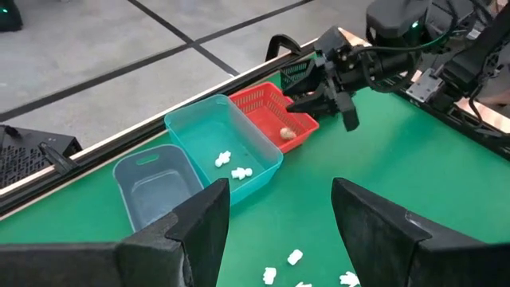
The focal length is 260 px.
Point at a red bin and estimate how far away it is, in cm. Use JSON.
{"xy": [274, 112], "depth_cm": 55.6}
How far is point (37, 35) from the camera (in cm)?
197.2
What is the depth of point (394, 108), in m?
0.65
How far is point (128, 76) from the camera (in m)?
1.85
